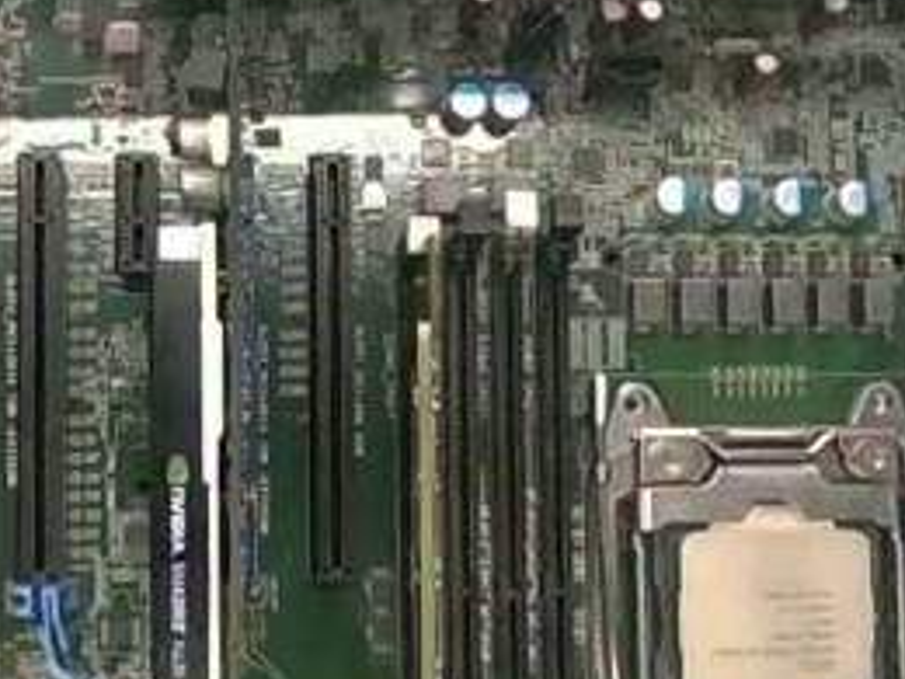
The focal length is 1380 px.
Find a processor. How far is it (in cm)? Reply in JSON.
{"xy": [770, 618], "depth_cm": 29.6}
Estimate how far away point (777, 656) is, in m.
0.296
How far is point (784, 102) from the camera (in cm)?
31.1
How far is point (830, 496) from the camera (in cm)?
30.0
